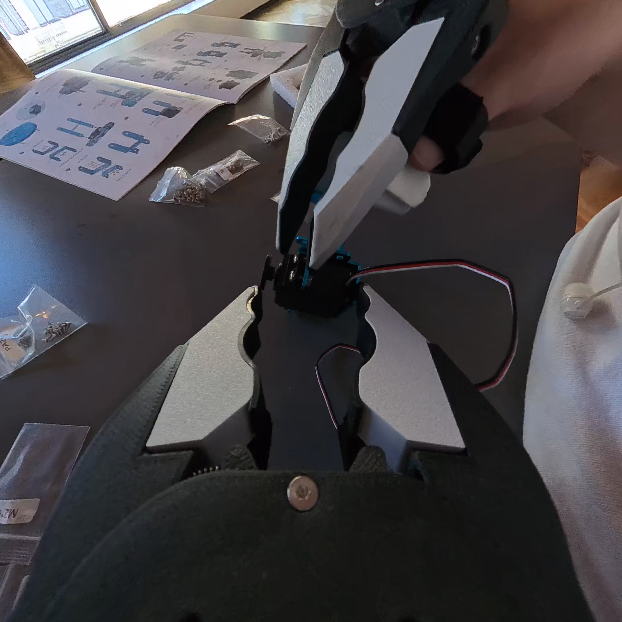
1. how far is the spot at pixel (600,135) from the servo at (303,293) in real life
approx. 20.4 cm
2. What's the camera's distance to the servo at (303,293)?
approx. 14.1 cm
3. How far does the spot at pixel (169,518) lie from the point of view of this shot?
approx. 4.7 cm
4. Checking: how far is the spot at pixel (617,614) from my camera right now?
approx. 9.6 cm
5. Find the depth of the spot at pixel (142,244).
approx. 22.8 cm
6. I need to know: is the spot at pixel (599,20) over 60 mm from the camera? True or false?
true
